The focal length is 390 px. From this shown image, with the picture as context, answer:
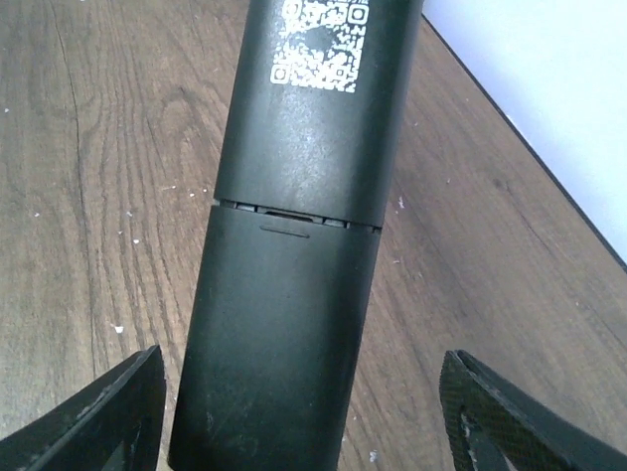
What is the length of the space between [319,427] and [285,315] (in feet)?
0.084

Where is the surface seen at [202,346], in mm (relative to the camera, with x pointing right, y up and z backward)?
(-24, -24, -85)

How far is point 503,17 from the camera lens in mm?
554

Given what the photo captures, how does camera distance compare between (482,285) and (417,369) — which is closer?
(417,369)

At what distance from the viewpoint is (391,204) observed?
389 millimetres

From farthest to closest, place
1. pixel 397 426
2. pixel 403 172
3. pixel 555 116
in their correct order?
pixel 555 116, pixel 403 172, pixel 397 426

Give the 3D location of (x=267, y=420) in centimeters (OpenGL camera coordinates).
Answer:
(-1.0, -3.9, -8.0)

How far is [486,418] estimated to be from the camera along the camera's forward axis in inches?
2.81

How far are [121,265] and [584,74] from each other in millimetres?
557

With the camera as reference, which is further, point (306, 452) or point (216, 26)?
point (216, 26)

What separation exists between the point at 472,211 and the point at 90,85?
0.405m

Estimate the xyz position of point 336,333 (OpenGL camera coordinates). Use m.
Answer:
(0.005, -0.021, -0.083)

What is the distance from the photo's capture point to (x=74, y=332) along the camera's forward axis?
249mm

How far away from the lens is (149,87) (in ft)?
1.263

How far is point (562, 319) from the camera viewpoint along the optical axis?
36.9cm

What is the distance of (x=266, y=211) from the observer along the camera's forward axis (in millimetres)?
84

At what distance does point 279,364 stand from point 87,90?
0.385m

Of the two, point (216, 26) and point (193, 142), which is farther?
point (216, 26)

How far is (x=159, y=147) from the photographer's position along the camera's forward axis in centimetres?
34.8

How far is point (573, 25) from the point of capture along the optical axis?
474 millimetres

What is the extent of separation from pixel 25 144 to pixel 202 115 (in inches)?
5.94

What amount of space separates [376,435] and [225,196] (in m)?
0.240

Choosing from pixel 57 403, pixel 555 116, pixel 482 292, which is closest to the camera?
pixel 57 403
